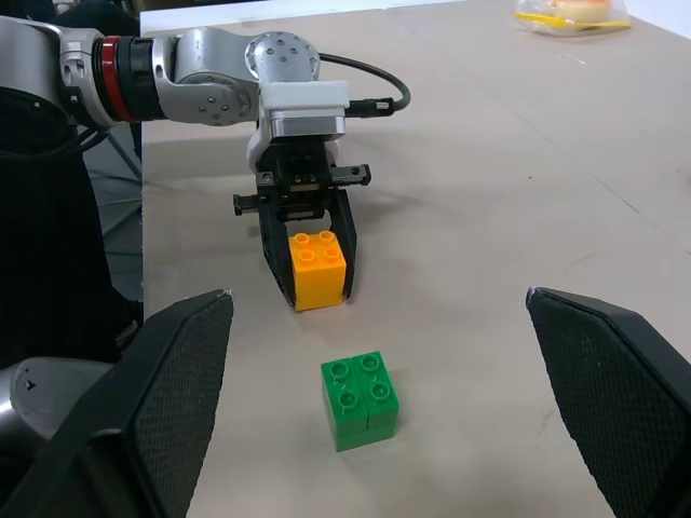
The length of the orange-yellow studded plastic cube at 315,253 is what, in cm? 4.6 cm
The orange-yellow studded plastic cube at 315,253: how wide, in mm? 30 mm
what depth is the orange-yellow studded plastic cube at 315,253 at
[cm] 25.6 cm
